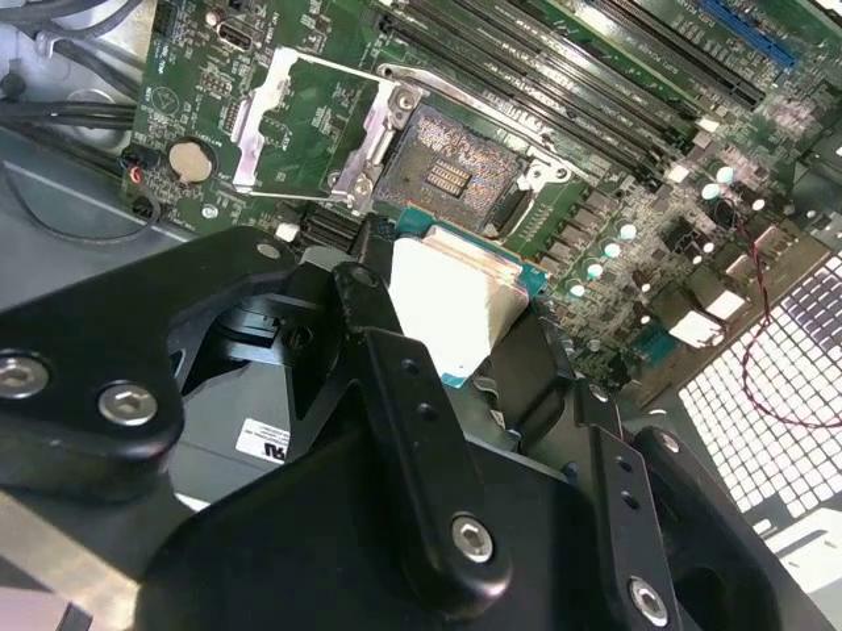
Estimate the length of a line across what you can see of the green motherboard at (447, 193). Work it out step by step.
Real span ≈ 31.8 cm
Opposite edges: (155, 193), (790, 193)
Apparent span = 790 − 155 = 635 px
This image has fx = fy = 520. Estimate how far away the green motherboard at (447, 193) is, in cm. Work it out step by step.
Distance = focal length × real span / apparent span = 520 × 31.8 / 635 = 26.0 cm
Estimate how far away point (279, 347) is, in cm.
10.5
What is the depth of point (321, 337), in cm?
10.8
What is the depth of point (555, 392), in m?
0.12
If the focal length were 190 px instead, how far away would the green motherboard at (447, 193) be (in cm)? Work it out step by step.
Distance = focal length × real span / apparent span = 190 × 31.8 / 635 = 9.5 cm
